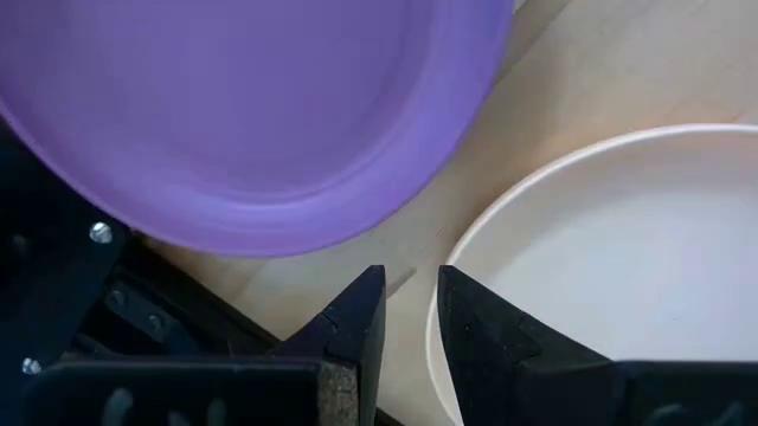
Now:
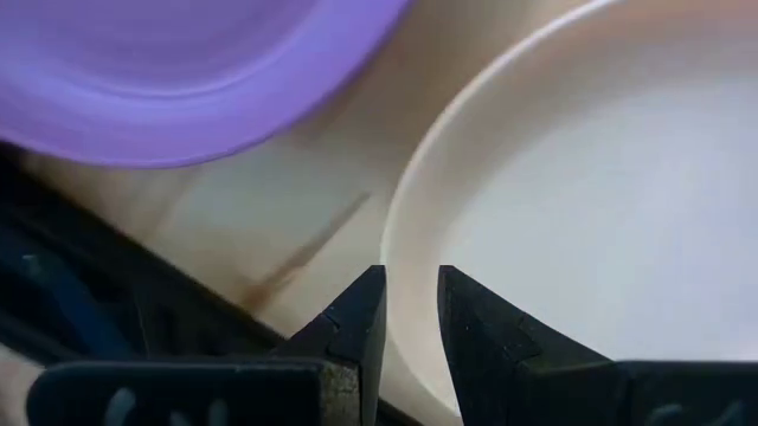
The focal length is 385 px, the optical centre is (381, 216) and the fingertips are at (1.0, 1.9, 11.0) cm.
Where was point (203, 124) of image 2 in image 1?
[296, 225]
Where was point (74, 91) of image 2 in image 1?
[191, 196]
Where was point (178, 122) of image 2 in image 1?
[275, 222]
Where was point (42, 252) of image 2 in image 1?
[163, 315]
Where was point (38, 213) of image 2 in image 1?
[161, 284]
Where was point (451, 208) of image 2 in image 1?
[489, 276]
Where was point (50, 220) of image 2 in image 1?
[169, 289]
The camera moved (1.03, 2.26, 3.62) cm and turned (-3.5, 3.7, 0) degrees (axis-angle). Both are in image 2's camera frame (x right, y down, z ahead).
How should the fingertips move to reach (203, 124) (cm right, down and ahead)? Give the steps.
Same point in image 1: (296, 225)
Lens distortion: small
Corrected for the turn = (296, 225) rotated by (3.5, -3.7, 0) degrees = (269, 201)
Disparity in y = 201 - 124 = 77 px
Pixels from centre = 201 - 216 = -15 px
Depth = (focal length · move down - pixels from centre · move ahead) / disparity = (385 · 2.26 - (-15) · 3.62) / 77 = (870.1 - (-54.3)) / 77 = 924.4 / 77 = 12.0 cm
Right of the camera = (x - centre x) · depth / focal length = (203 - 381) · 12.0 / 385 = -5.5 cm
Down from the camera = (y - centre y) · depth / focal length = (124 - 216) · 12.0 / 385 = -2.9 cm
Offset = (right, down, depth) - fingertips = (-5.5, -2.9, 12.0) - (1.0, 1.9, 11.0) = (-6.5, -4.8, 1.0) cm
Between the fingers? no
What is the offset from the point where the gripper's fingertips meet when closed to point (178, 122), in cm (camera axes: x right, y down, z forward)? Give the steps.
Same point in image 1: (275, 222)
Lens distortion: small
Corrected for the turn = (275, 222) rotated by (3.5, -3.7, 0) degrees = (248, 198)
Disparity in y = 198 - 122 = 76 px
Pixels from centre = 198 - 216 = -18 px
Depth = (focal length · move down - pixels from centre · move ahead) / disparity = (385 · 2.26 - (-18) · 3.62) / 76 = (870.1 - (-65.16)) / 76 = 935.26 / 76 = 12.3 cm
Right of the camera = (x - centre x) · depth / focal length = (178 - 381) · 12.3 / 385 = -6.5 cm
Down from the camera = (y - centre y) · depth / focal length = (122 - 216) · 12.3 / 385 = -3.0 cm
Offset = (right, down, depth) - fingertips = (-6.5, -3.0, 12.3) - (1.0, 1.9, 11.0) = (-7.5, -4.9, 1.3) cm
Between the fingers? no
